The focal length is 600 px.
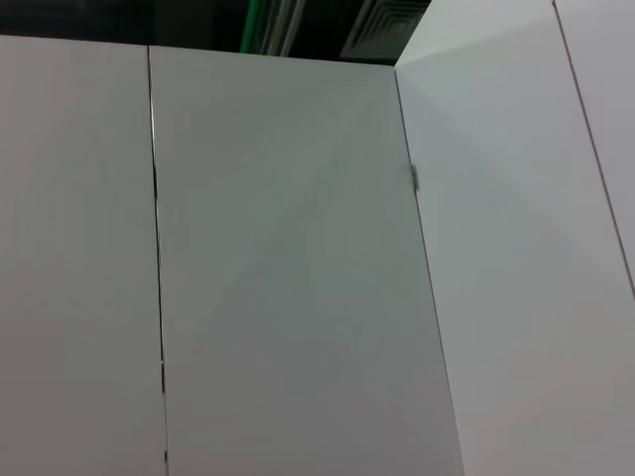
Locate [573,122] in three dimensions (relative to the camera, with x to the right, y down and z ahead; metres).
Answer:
(0.240, -0.113, 0.583)

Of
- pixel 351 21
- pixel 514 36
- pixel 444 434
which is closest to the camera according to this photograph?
pixel 514 36

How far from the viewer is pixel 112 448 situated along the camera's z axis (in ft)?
2.305

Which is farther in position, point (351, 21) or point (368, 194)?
point (351, 21)

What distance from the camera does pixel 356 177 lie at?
2.980 ft

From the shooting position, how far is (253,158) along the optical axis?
865 mm

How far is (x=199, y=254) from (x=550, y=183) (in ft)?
1.445

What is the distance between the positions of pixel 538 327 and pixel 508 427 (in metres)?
0.140

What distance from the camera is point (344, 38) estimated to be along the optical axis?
2863 mm

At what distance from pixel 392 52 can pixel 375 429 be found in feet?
8.166

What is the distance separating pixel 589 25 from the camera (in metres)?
0.556

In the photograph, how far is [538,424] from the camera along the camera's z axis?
65.2 centimetres

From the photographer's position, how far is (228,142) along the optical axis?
0.860 meters

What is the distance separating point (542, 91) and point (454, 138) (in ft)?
0.624

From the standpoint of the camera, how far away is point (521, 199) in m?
0.670

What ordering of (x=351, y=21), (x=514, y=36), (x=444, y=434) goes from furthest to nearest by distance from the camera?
1. (x=351, y=21)
2. (x=444, y=434)
3. (x=514, y=36)

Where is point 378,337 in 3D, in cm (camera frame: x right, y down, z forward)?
(7.6, 13.7, 83.8)

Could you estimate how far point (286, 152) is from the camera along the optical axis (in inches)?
34.81

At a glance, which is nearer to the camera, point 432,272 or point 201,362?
point 201,362

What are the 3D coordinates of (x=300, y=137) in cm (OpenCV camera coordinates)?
(-3.6, -15.3, 90.0)

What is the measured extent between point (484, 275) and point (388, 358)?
18.4cm

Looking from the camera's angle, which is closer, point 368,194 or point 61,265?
point 61,265

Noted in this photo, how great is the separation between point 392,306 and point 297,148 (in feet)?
0.894
